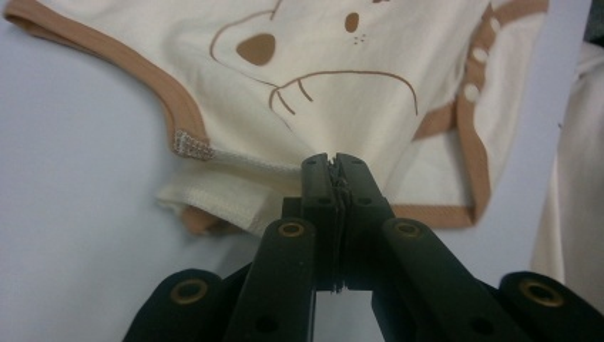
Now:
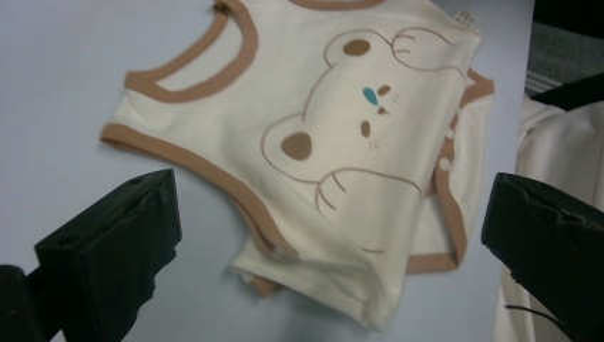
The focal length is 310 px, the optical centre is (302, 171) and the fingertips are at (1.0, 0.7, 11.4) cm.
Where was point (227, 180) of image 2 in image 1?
[155, 74]
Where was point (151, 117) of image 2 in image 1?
[79, 1]
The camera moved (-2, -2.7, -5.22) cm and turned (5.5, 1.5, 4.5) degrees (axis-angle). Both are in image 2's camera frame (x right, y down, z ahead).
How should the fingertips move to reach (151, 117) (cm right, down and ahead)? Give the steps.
Match in image 1: (79, 1)
Lens distortion: small
With the camera's turn undone = (79, 1) rotated by (-5.5, -1.5, -4.5) degrees = (65, 53)
Parallax in x = 65 - 151 = -86 px
Pixels from centre = 65 - 302 = -237 px
Depth = (focal length * move right - pixels from centre * move ahead) / parallax = (310 * (-2) - (-237) * (-5.22)) / (-86) = (-620 - 1237.14) / (-86) = -1857.14 / (-86) = 21.6 cm
Right of the camera = (x - centre x) * depth / focal length = (151 - 302) * 21.6 / 310 = -10.5 cm
Down from the camera = (y - centre y) * depth / focal length = (117 - 171) * 21.6 / 310 = -3.8 cm
Offset = (right, down, depth) - fingertips = (-10.5, -3.8, 21.6) - (1.0, 0.7, 11.4) = (-11.5, -4.5, 10.2) cm
Between the fingers? no
